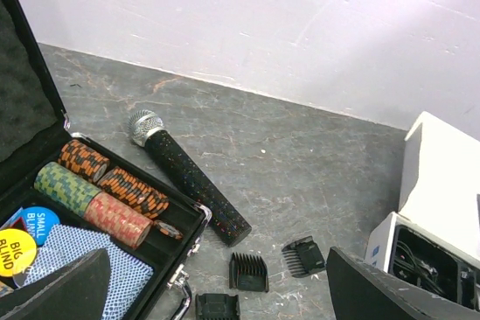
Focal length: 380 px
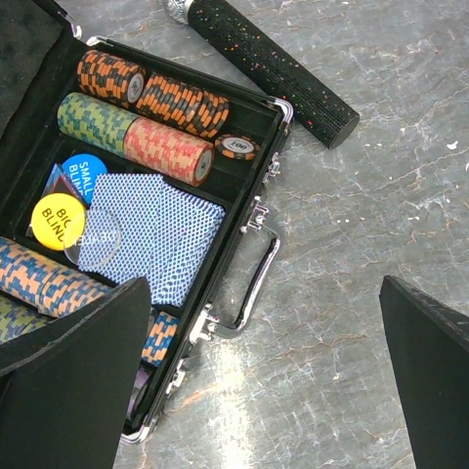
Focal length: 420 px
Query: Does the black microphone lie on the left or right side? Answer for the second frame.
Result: right
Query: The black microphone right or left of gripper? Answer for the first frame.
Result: left
